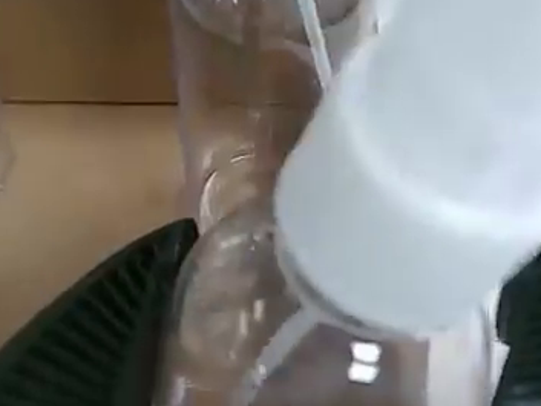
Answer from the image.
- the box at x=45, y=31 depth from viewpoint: 21.0 cm
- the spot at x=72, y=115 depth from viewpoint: 23.9 cm
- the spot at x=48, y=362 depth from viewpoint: 9.2 cm
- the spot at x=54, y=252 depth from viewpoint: 20.7 cm
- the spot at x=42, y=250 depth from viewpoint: 20.7 cm
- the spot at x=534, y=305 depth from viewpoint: 10.5 cm
